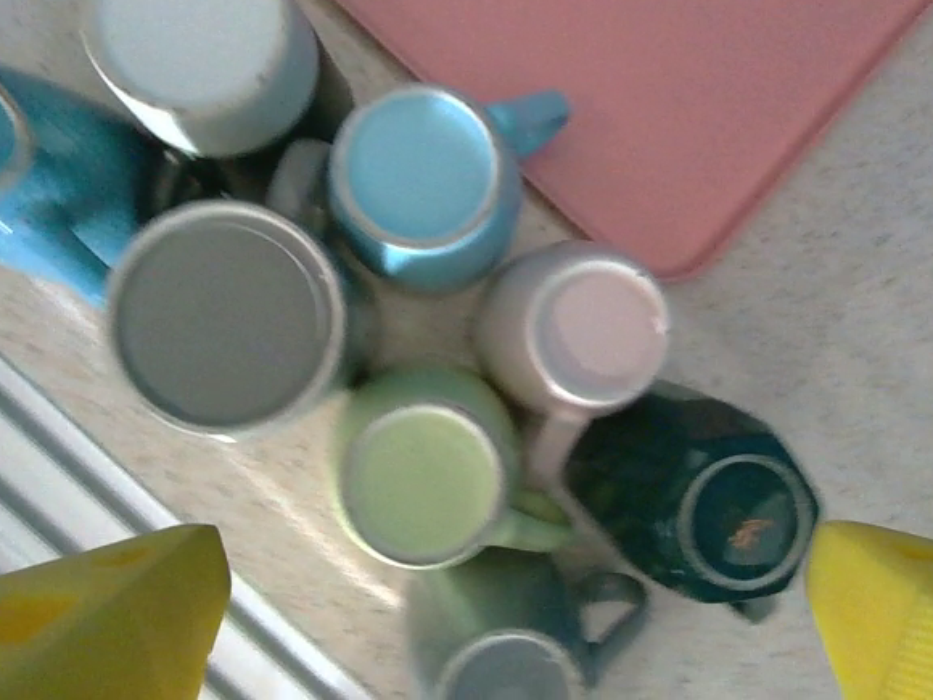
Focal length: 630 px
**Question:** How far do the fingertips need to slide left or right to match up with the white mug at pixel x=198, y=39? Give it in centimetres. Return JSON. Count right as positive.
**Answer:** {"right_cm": -10.6}

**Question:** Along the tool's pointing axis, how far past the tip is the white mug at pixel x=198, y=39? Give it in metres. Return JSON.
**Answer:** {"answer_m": 0.161}

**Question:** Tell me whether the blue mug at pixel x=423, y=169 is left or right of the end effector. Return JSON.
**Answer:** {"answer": "left"}

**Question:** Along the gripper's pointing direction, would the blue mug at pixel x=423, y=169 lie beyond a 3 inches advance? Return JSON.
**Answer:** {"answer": true}

